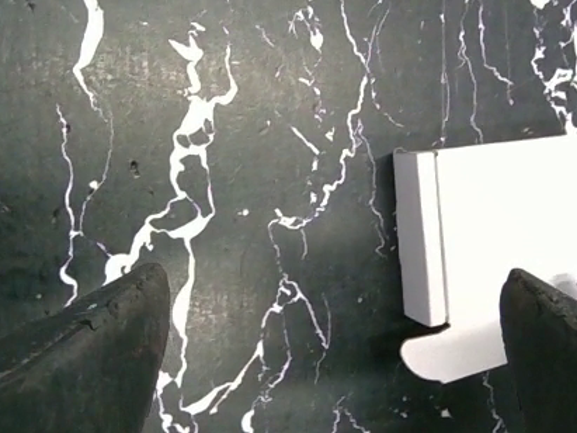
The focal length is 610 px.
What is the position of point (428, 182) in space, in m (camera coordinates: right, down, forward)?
(0.063, -0.015, 0.265)

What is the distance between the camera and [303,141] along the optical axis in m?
0.268

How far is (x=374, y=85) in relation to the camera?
0.913ft

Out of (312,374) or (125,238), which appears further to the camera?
(312,374)

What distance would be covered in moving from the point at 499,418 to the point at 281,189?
0.586 feet

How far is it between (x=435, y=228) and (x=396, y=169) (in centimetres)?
3.4

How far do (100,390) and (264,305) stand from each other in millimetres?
162

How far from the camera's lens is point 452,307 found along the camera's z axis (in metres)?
0.274

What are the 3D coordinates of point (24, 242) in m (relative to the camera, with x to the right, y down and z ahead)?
(-0.096, 0.009, 0.233)

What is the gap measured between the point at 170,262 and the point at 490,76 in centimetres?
18.3

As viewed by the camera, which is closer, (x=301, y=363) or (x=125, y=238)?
(x=125, y=238)

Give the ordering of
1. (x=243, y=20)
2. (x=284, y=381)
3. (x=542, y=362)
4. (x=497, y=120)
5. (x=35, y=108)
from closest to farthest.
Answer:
(x=542, y=362) → (x=35, y=108) → (x=243, y=20) → (x=284, y=381) → (x=497, y=120)

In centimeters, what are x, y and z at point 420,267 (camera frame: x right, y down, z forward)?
(6.1, 2.3, 27.4)

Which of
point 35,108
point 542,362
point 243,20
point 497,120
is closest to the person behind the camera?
point 542,362

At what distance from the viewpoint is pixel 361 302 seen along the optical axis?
28.7cm

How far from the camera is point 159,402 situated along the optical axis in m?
0.257

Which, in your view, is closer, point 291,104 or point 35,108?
point 35,108

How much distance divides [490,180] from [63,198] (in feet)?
0.599

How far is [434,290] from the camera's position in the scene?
271mm

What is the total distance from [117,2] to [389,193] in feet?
0.471

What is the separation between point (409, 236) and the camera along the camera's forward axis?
10.98 inches

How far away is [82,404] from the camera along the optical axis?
0.337ft

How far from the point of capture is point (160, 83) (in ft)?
0.801
